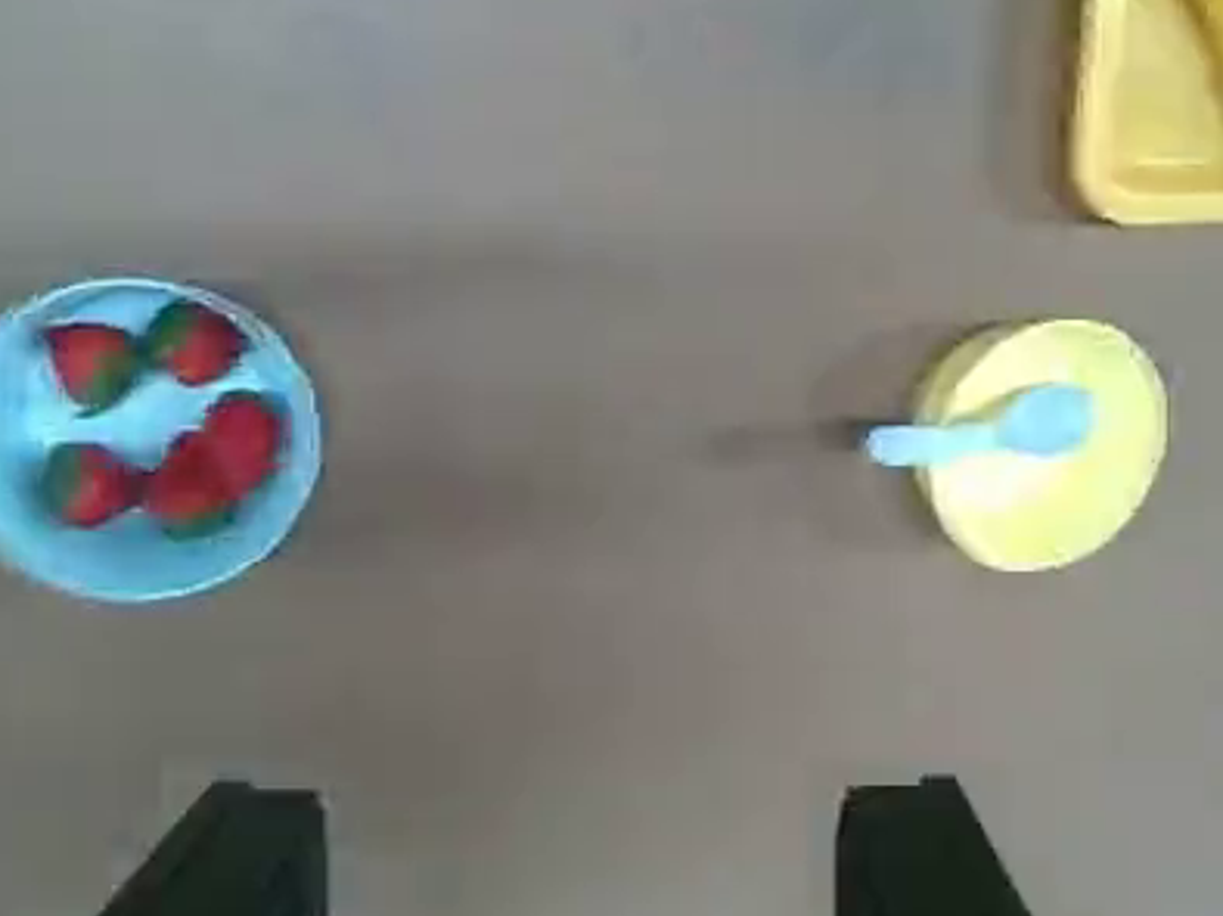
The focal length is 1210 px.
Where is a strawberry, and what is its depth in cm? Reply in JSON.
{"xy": [88, 482], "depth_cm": 42.4}
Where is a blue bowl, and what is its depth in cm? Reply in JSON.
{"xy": [7, 411], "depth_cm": 43.0}
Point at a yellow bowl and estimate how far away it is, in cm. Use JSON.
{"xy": [1025, 513], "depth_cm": 57.5}
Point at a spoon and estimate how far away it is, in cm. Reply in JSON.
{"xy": [1041, 420], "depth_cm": 55.2}
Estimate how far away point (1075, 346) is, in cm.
54.4
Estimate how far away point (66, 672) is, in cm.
48.4
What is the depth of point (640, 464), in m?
0.54
